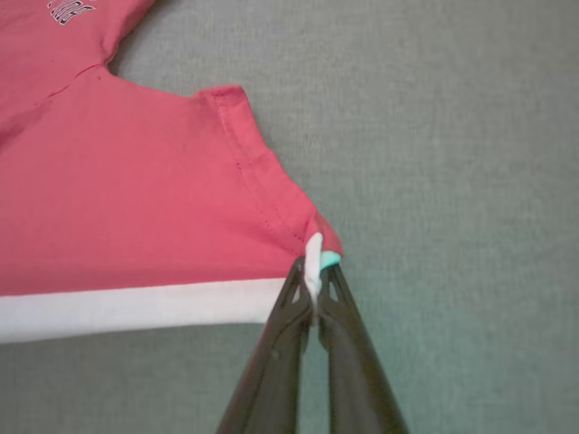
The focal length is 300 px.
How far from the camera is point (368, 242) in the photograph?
0.584ft

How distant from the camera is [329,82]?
214 millimetres

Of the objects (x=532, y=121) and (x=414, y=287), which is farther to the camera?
(x=532, y=121)

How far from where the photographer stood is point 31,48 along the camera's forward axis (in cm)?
24.8

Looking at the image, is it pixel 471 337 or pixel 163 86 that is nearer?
pixel 471 337

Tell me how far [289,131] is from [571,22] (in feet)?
0.84

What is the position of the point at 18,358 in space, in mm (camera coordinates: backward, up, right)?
(-183, -88, -169)

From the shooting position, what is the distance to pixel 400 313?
166 mm

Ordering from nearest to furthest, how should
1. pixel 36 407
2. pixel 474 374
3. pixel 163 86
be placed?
1. pixel 474 374
2. pixel 36 407
3. pixel 163 86

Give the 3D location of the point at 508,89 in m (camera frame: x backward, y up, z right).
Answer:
(-0.205, 0.091, 0.155)

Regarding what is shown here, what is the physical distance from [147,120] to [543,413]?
1.006 feet

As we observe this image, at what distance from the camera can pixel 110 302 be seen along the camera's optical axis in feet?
0.58

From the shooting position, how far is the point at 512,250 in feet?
0.56

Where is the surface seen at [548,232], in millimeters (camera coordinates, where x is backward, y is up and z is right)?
(-173, -9, 163)

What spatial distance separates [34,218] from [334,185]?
0.19m

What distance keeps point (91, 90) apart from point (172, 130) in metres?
0.07

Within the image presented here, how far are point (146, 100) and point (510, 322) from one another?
0.913ft

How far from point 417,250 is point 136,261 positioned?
17.0 cm

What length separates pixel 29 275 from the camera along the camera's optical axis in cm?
18.5

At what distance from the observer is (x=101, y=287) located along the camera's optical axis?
0.18 m

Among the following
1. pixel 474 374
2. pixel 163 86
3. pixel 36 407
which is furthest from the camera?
pixel 163 86

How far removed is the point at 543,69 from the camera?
211 millimetres
